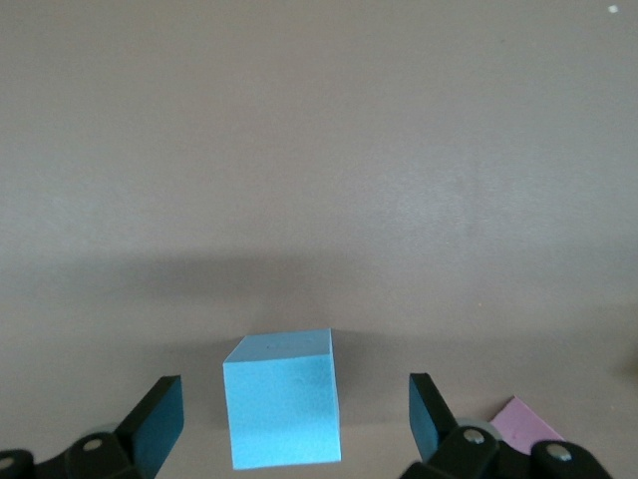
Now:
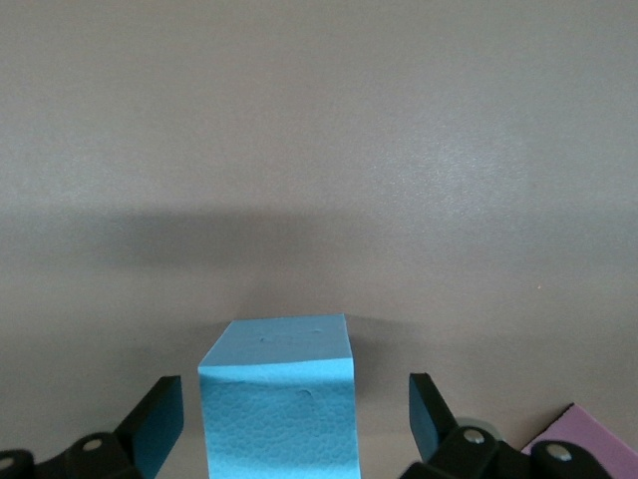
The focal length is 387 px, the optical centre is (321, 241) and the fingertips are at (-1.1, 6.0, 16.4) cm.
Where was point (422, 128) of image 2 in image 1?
[384, 187]
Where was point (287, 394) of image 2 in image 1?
[286, 381]
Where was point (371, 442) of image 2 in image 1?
[355, 431]
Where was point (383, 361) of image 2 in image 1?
[361, 365]
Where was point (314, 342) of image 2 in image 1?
[306, 347]
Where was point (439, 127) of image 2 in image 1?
[396, 186]
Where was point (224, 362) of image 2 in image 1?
[241, 360]
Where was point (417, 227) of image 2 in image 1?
[383, 261]
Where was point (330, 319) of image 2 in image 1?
[319, 332]
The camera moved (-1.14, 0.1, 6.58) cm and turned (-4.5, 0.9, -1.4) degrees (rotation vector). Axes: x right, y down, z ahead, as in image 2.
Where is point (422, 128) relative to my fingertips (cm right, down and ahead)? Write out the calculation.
Match in image 1: (384, 187)
Lens distortion: small
Corrected for the turn = (384, 187) rotated by (4.5, -0.9, 1.4) degrees = (380, 157)
Disparity in x = 380 - 422 = -42 px
Pixels from centre = 380 - 321 = 59 px
Depth = (focal length * move right - pixels from centre * move ahead) / disparity = (387 * (-1.14) - 59 * 6.58) / (-42) = (-441.18 - 388.22) / (-42) = -829.4 / (-42) = 19.7 cm
Right of the camera = (x - centre x) * depth / focal length = (422 - 321) * 19.7 / 387 = 5.1 cm
Down from the camera = (y - centre y) * depth / focal length = (128 - 241) * 19.7 / 387 = -5.8 cm
Offset = (right, down, depth) - fingertips = (5.1, -5.8, 19.7) - (-1.1, 6.0, 16.4) = (6.2, -11.8, 3.3) cm
Would the fingertips close on that exact spot? no
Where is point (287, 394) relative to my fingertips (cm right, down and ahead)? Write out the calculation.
Match in image 1: (286, 381)
Lens distortion: small
Corrected for the turn = (286, 381) rotated by (4.5, -0.9, 1.4) degrees = (278, 347)
Disparity in y = 347 - 394 = -47 px
Pixels from centre = 347 - 241 = 106 px
Depth = (focal length * move down - pixels from centre * move ahead) / disparity = (387 * 0.1 - 106 * 6.58) / (-47) = (38.7 - 697.48) / (-47) = -658.78 / (-47) = 14.0 cm
Right of the camera = (x - centre x) * depth / focal length = (287 - 321) * 14.0 / 387 = -1.2 cm
Down from the camera = (y - centre y) * depth / focal length = (394 - 241) * 14.0 / 387 = 5.5 cm
Offset = (right, down, depth) - fingertips = (-1.2, 5.5, 14.0) - (-1.1, 6.0, 16.4) = (-0.1, -0.5, -2.4) cm
Would the fingertips close on that exact spot? yes
